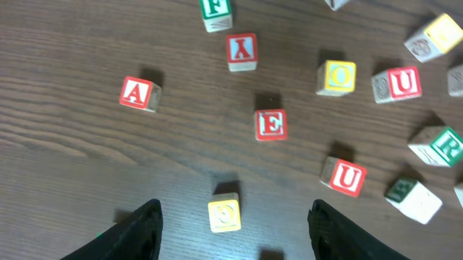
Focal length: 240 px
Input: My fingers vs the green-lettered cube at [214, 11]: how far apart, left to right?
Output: 1.9 centimetres left
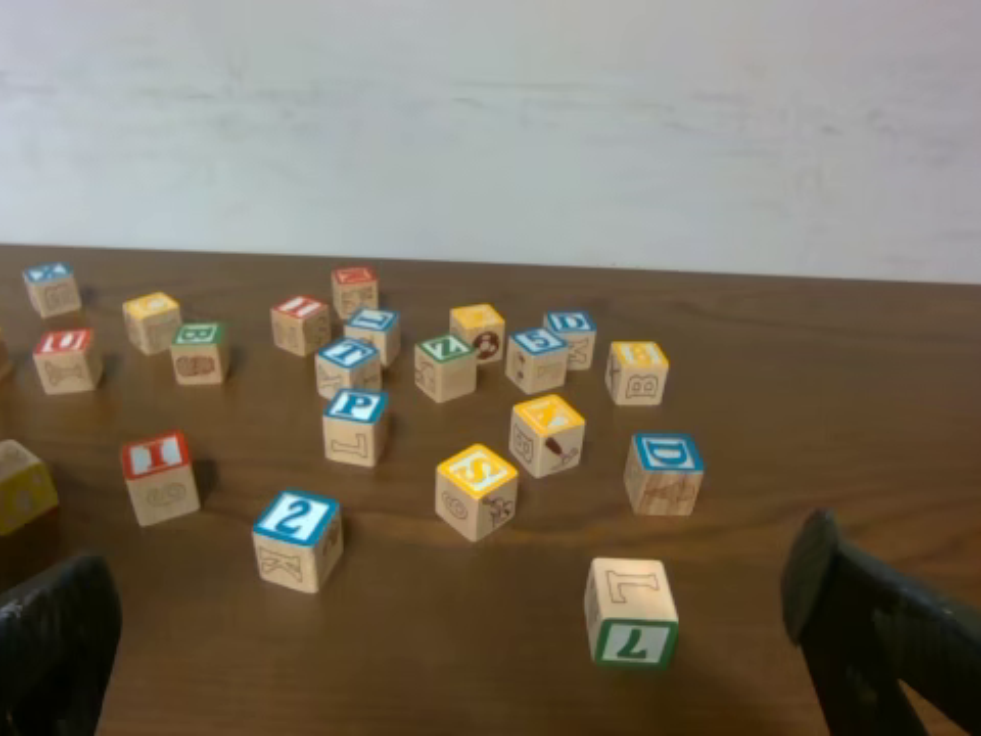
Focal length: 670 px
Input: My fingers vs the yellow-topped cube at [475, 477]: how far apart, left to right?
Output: 1.4 centimetres right
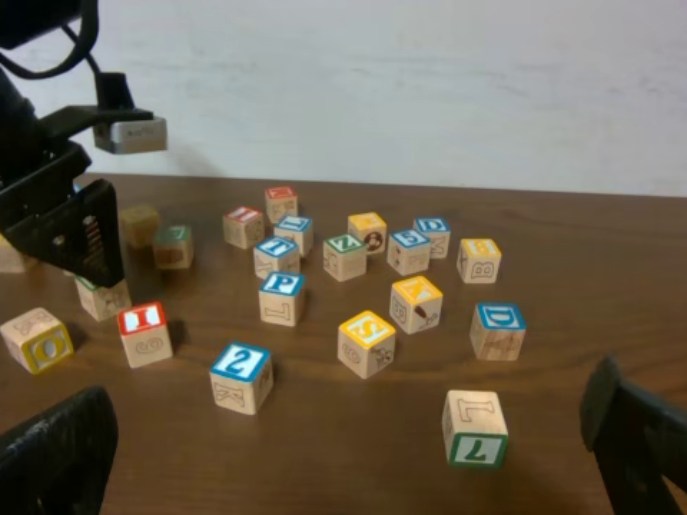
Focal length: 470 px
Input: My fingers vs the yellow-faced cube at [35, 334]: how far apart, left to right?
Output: 20.9 centimetres left
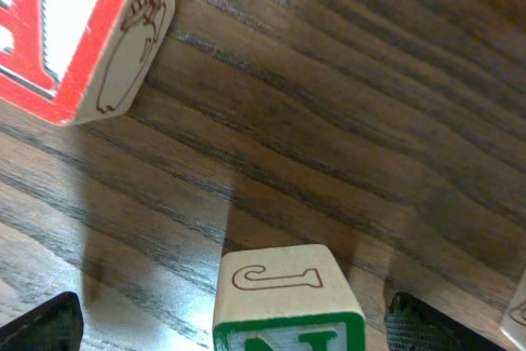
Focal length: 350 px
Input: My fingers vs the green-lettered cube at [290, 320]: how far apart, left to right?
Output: 1.2 centimetres right
